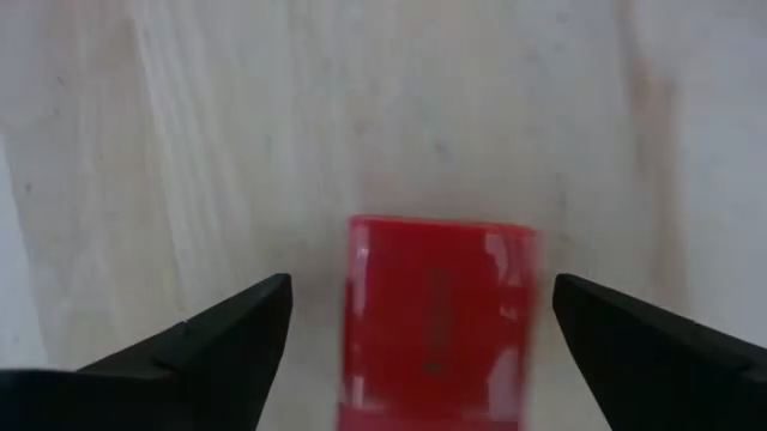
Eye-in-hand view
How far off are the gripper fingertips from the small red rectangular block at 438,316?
I estimate 2.1 cm.
